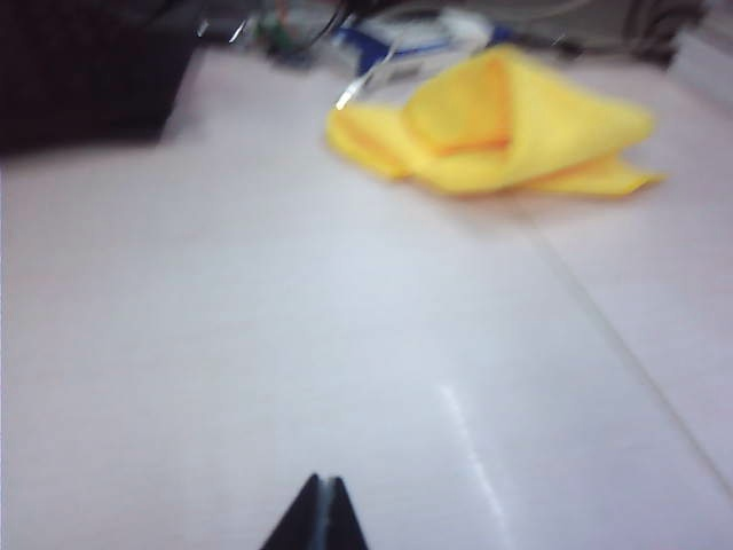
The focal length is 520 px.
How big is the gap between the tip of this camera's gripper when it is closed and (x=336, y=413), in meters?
0.130

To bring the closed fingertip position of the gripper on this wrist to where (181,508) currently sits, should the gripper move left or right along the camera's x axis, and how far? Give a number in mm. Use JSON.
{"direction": "left", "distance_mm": 61}

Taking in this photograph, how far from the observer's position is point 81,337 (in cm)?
23.8

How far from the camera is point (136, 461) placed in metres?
0.198

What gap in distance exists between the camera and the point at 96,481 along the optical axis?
0.191 meters

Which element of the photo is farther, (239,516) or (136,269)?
(136,269)

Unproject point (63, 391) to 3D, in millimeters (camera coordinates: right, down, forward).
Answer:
(-130, 48, 217)

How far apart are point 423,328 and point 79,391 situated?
15.6cm

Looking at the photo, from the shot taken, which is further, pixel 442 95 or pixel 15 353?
pixel 442 95

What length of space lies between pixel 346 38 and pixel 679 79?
385mm

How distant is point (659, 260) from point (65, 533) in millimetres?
337

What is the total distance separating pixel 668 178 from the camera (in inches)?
16.27

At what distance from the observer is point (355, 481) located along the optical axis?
201 millimetres

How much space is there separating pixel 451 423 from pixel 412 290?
0.272 ft

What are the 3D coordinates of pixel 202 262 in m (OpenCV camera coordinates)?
(-0.095, -0.007, 0.283)

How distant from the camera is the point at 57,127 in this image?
1.089ft

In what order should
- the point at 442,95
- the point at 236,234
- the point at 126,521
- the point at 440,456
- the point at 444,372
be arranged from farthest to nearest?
1. the point at 442,95
2. the point at 236,234
3. the point at 444,372
4. the point at 440,456
5. the point at 126,521

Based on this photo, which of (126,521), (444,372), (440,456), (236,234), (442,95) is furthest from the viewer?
(442,95)

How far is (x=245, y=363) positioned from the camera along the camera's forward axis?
0.237 metres

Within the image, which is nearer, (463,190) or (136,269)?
(136,269)

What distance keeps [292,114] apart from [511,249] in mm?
219

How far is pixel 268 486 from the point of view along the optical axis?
19.6 centimetres

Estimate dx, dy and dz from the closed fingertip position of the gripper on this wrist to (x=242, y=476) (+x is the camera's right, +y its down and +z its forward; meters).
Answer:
(-0.042, 0.038, 0.104)

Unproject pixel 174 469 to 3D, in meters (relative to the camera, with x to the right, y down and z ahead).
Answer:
(-0.076, 0.073, 0.198)

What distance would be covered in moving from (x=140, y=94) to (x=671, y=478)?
1.223 feet

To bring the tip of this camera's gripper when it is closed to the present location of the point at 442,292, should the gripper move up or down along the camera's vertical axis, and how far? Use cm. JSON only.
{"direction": "up", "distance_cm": 2.9}

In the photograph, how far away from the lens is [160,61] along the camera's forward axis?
0.449 m
